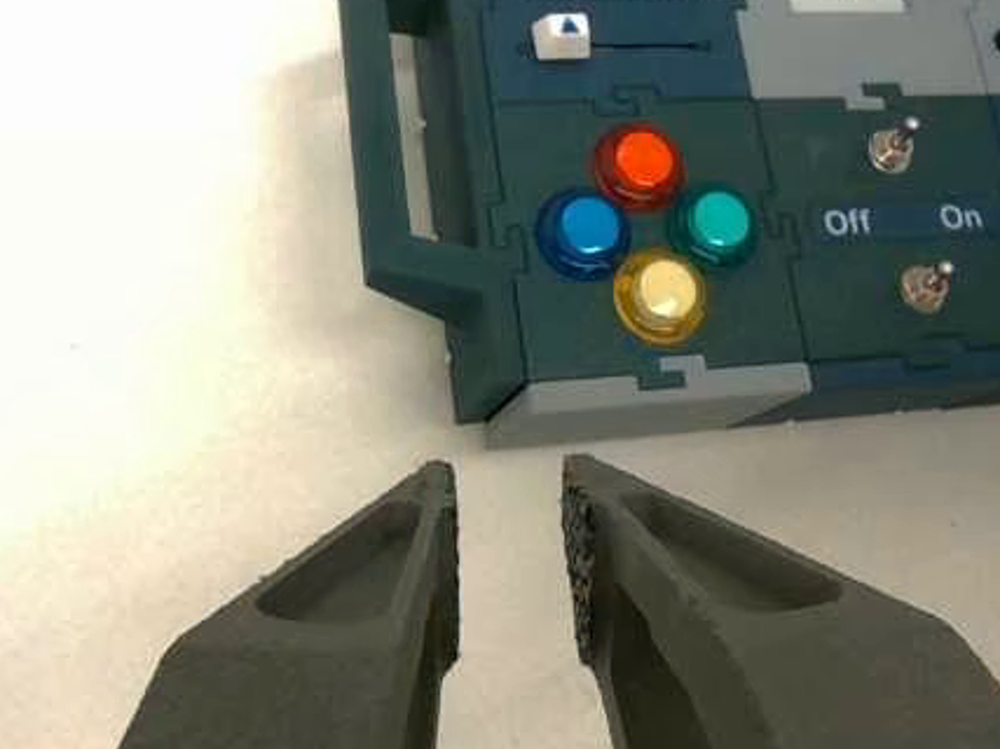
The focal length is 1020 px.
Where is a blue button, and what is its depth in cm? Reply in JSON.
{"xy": [579, 225], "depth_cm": 33.7}
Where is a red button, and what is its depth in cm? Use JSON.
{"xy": [640, 174], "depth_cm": 34.7}
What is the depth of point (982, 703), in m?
0.07
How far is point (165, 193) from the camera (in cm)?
41.1
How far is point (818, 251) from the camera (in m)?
0.36
